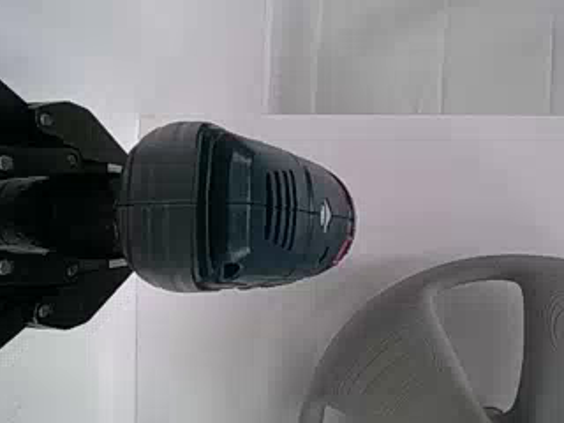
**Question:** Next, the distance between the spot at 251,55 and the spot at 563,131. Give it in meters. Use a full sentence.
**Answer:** The estimated distance from the spot at 563,131 to the spot at 251,55 is 0.581m.

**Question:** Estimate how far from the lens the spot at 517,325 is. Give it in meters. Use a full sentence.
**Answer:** The spot at 517,325 lies at roughly 0.292m from the camera.

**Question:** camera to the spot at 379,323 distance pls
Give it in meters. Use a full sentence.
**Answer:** Relative to the camera, the spot at 379,323 sits at a depth of 0.241m.

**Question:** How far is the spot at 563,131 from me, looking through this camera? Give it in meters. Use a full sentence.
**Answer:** The spot at 563,131 is at a depth of 0.283m.

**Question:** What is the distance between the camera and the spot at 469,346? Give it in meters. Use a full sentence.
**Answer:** In camera coordinates, the spot at 469,346 has a depth of 0.295m.

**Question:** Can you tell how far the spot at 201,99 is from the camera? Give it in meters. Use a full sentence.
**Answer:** The z-distance from the camera to the spot at 201,99 is 0.484m.

